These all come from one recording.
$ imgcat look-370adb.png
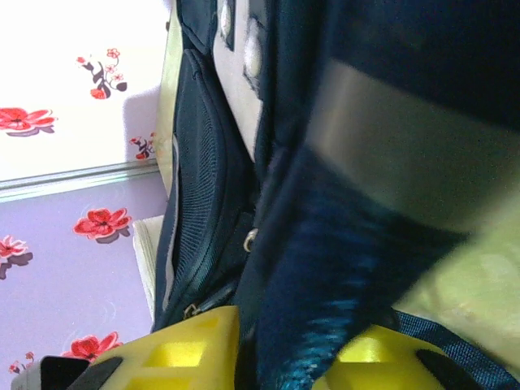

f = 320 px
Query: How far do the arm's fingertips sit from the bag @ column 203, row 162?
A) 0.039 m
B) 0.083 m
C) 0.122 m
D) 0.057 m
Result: C) 0.122 m
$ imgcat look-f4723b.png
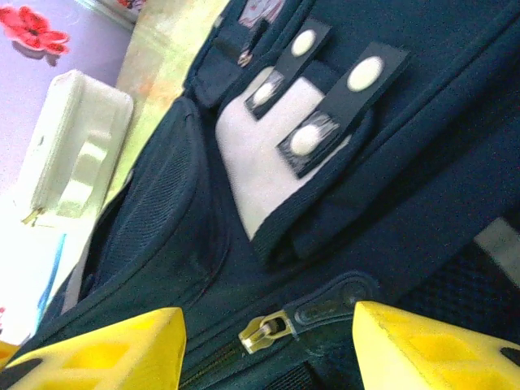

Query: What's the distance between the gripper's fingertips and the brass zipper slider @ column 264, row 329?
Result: 0.018 m
